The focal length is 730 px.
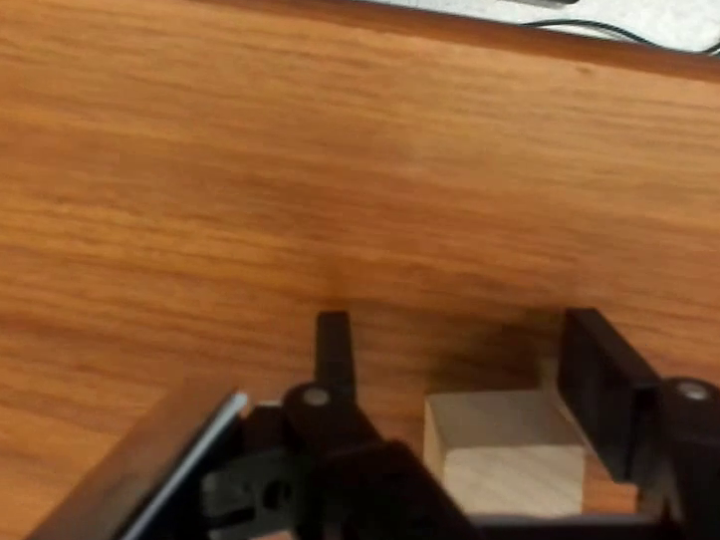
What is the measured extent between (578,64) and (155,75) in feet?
0.310

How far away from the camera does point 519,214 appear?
0.171 metres

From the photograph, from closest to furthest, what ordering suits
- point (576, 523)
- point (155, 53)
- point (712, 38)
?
1. point (576, 523)
2. point (155, 53)
3. point (712, 38)

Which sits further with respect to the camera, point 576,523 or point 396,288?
point 396,288

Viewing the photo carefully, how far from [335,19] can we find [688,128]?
0.274ft

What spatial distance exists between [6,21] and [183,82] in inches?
1.61

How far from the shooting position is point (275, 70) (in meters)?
0.164

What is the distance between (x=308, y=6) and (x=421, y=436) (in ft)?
0.346

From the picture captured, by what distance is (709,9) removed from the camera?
2.791 ft

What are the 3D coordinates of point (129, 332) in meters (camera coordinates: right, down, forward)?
(-0.056, 0.015, 0.176)

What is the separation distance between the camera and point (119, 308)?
0.174m

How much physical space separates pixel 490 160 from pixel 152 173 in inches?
3.06

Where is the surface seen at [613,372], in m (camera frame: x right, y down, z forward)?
(0.049, 0.020, 0.142)

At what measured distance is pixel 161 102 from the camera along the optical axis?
165 mm

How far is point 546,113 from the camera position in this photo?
0.167 metres

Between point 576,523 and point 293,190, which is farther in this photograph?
point 293,190

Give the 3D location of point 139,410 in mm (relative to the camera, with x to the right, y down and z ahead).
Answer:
(-55, 35, 180)

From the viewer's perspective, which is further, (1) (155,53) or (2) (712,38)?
(2) (712,38)

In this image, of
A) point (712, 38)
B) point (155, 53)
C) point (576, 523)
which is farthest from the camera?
point (712, 38)

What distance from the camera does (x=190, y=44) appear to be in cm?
16.3

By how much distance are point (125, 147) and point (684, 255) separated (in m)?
0.132

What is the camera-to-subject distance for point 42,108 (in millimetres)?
165

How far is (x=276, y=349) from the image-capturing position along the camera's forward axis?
0.581 feet
